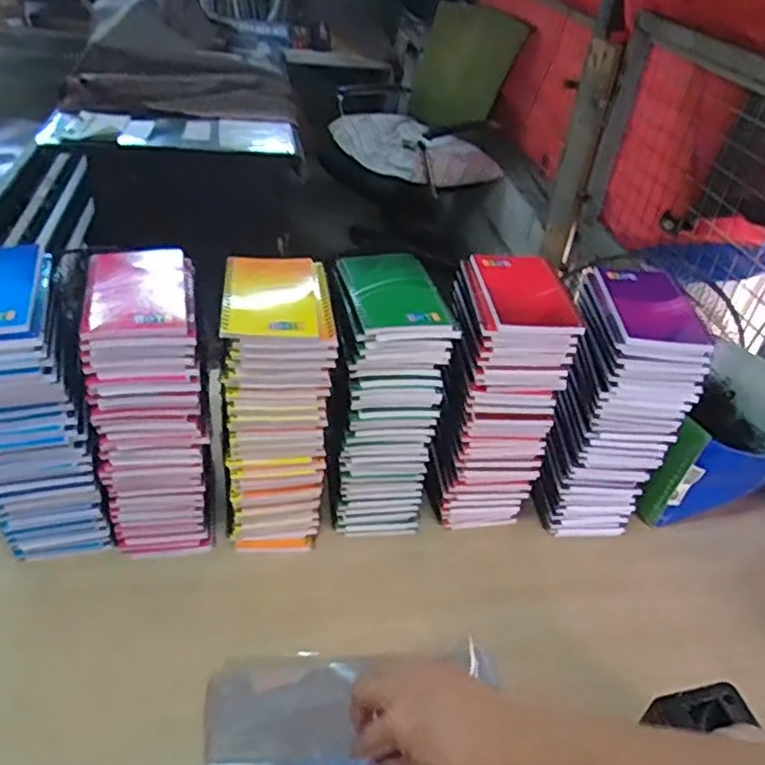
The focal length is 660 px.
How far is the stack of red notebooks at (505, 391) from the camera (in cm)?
71.6
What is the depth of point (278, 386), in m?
0.624
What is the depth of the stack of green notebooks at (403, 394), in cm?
70.2
